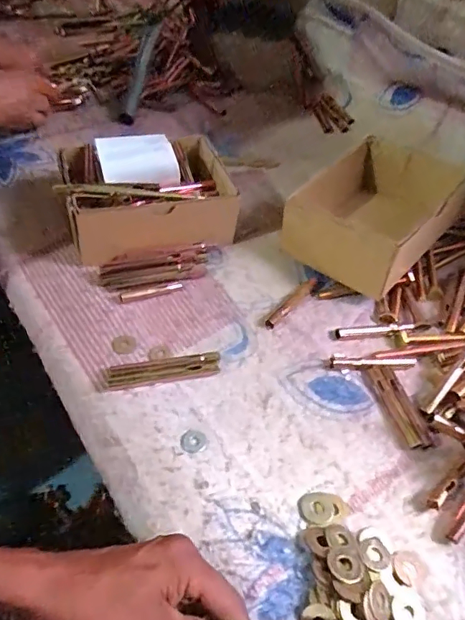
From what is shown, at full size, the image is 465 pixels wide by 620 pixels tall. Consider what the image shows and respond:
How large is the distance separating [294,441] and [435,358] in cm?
17.8

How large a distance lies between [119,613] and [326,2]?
0.853 m

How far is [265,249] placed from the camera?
56.7cm

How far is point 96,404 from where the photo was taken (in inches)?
17.02

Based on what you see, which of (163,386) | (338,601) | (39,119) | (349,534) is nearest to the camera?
(338,601)

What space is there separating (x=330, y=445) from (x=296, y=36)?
70.7 centimetres

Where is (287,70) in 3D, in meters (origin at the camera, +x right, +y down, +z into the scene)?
(0.099, -0.437, 0.902)

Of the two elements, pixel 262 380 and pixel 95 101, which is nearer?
pixel 262 380

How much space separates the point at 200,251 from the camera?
549 millimetres

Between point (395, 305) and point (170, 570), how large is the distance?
1.201ft

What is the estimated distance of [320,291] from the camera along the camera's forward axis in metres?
0.548

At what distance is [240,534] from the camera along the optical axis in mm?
372

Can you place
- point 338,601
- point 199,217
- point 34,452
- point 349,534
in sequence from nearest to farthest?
point 338,601 → point 349,534 → point 199,217 → point 34,452

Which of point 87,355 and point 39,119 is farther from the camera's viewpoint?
point 39,119

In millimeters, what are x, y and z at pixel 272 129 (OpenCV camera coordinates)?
(63, -290, 795)

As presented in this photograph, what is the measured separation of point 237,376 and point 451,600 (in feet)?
0.770

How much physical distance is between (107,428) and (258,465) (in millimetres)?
132

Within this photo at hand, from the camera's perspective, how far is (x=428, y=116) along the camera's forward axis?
2.469 ft

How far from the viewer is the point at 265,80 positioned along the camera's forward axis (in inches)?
36.02

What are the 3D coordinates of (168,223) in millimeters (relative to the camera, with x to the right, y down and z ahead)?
(-68, -92, 520)

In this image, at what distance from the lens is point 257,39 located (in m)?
0.841

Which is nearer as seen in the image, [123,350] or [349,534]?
[349,534]

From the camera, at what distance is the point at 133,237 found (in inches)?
20.35
